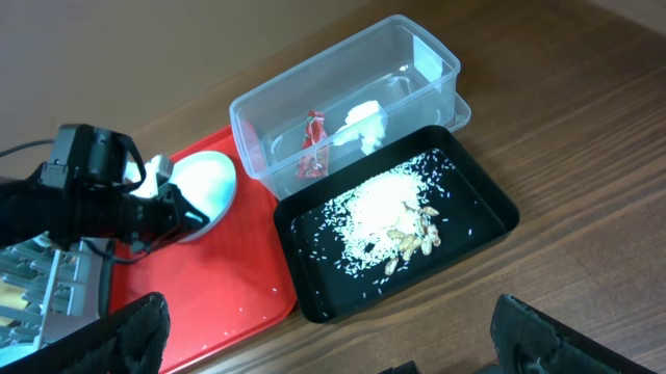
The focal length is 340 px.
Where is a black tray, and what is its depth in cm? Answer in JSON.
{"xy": [475, 207], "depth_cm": 42.2}
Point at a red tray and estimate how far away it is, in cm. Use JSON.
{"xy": [221, 276], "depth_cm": 48.9}
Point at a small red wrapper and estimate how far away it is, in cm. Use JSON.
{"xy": [313, 164], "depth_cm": 45.8}
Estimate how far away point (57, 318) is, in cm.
43.2
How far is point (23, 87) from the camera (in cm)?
66.4
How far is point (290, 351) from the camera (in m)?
0.401
